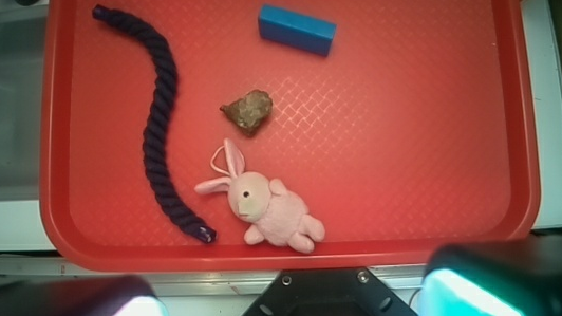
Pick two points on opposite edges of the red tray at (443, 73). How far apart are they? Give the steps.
True size ~ 40.9 cm
Edge pixels: (43, 98), (529, 84)
Size in pixels = sqrt((529 - 43)**2 + (98 - 84)**2) = 486 px
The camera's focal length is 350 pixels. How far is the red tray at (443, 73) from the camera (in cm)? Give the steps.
Distance = focal length * true size / size in pixels = 350 * 40.9 / 486 = 29.5 cm
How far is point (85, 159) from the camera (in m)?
0.29
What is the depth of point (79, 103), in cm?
28.8
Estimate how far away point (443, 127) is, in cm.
29.6
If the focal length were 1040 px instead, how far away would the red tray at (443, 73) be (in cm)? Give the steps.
Distance = focal length * true size / size in pixels = 1040 * 40.9 / 486 = 87.5 cm
